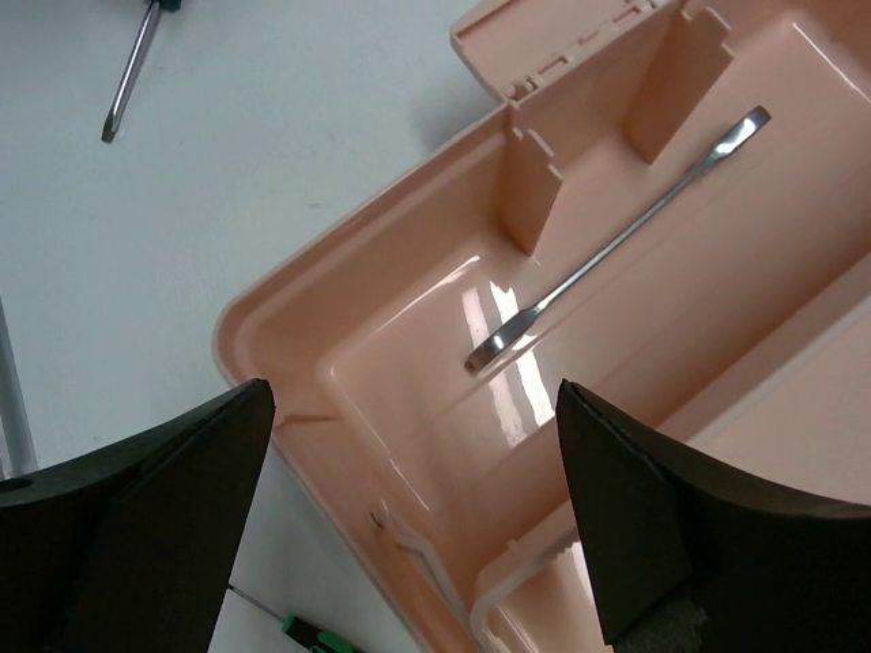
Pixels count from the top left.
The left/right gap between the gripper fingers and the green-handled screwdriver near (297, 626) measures 7 cm to the left.
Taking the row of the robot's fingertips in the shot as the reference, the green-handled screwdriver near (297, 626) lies below it.
